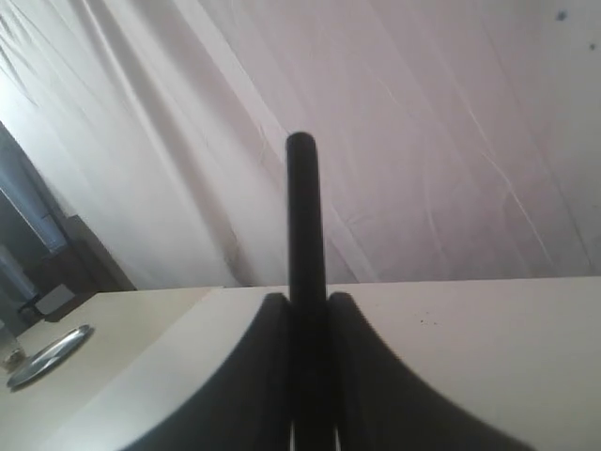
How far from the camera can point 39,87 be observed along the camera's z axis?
149.6cm

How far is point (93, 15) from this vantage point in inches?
40.08

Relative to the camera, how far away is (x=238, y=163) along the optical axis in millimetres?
967

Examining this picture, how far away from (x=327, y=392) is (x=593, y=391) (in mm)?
363

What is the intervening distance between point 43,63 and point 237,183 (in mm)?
794

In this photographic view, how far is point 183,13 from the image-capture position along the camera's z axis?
0.812 meters

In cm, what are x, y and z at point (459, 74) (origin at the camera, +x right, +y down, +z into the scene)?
(18.9, -15.4, 55.1)

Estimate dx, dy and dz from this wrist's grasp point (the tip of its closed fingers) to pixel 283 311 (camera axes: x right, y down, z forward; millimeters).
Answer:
(-5, -10, -15)

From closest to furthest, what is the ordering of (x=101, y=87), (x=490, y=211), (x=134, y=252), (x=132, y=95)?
1. (x=490, y=211)
2. (x=132, y=95)
3. (x=101, y=87)
4. (x=134, y=252)

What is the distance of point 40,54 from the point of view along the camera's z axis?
1.342 m

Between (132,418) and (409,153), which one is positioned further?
(132,418)

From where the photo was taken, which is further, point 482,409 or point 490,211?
point 490,211

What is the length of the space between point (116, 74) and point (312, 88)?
0.616 m

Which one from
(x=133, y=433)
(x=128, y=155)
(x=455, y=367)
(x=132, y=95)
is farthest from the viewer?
(x=128, y=155)

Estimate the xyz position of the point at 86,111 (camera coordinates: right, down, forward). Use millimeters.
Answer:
(-618, -273, 1355)

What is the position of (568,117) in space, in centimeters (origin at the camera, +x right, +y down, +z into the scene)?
(28.9, -9.4, 50.1)

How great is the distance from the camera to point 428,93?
591 mm

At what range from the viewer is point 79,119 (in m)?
1.431

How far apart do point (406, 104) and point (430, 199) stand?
15.1 cm

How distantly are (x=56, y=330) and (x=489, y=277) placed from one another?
1642 mm

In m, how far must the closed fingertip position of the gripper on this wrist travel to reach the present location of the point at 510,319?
0.436

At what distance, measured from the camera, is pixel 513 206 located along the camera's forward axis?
0.604 metres

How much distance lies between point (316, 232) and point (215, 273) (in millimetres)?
1317

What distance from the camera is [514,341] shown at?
0.458 m

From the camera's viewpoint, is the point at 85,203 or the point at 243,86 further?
the point at 85,203

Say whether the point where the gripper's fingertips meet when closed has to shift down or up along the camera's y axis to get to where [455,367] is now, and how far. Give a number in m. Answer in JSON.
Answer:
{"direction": "down", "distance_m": 0.130}

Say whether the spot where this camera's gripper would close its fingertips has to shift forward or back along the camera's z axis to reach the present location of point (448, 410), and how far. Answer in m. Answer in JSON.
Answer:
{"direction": "back", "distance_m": 0.053}
